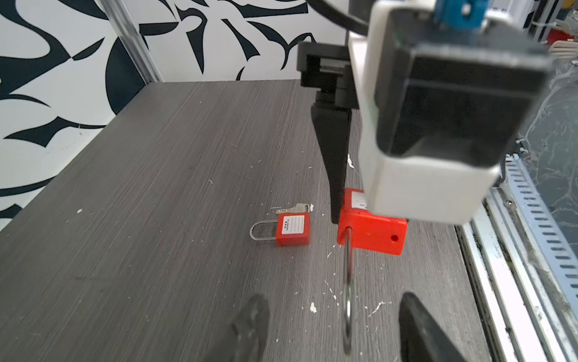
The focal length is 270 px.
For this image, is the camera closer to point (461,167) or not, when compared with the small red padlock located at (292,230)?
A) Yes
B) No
A
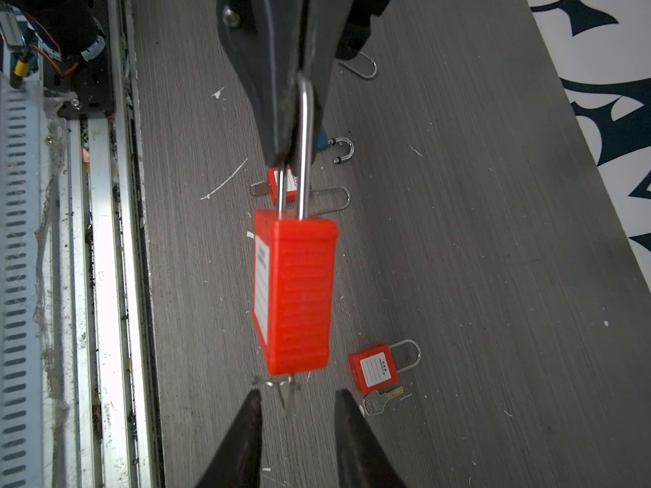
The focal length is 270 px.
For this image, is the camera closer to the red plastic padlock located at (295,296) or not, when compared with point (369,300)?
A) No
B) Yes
B
